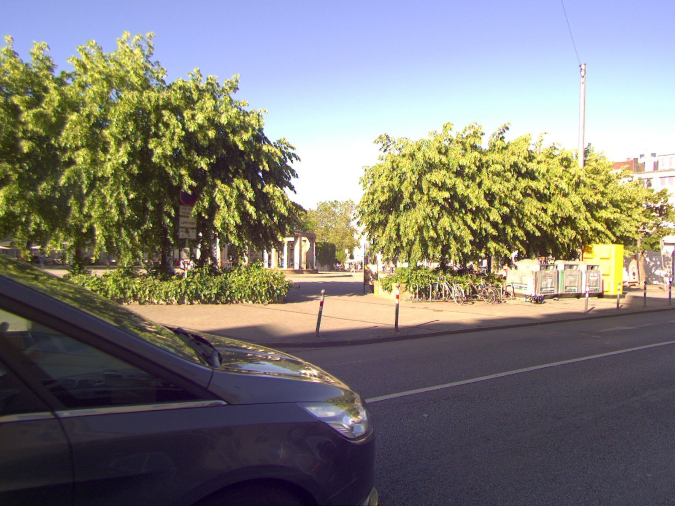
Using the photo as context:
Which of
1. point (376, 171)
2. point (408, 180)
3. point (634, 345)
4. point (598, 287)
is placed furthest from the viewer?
point (598, 287)

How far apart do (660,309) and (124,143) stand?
18.0 m

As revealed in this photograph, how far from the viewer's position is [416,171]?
16.2 m

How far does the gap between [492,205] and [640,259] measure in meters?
28.5

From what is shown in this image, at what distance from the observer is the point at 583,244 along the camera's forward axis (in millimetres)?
20260

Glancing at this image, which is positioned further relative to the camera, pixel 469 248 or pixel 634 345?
pixel 469 248

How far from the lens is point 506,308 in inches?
540

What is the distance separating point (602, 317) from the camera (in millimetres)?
12422

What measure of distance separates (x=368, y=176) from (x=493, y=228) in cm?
571

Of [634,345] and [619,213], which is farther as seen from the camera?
[619,213]

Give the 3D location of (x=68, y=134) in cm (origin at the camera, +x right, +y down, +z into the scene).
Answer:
(-725, -306, 1128)

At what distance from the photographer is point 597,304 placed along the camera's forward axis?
1511 centimetres

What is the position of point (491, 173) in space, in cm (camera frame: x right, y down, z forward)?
(622, -308, 1666)

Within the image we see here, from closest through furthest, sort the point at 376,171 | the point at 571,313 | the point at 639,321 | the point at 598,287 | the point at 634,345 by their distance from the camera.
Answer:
the point at 634,345, the point at 639,321, the point at 571,313, the point at 376,171, the point at 598,287

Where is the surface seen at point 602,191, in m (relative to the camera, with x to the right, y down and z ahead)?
(13.28, -2.97, 20.73)

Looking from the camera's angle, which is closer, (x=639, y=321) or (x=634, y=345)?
(x=634, y=345)

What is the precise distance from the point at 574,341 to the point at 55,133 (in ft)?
46.2

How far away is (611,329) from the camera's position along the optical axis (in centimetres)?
990

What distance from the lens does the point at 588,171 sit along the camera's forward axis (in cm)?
2028

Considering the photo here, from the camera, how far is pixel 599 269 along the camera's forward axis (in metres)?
19.5

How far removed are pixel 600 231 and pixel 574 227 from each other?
2506 mm

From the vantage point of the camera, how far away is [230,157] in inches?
537

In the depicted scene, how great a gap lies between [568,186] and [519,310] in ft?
30.7
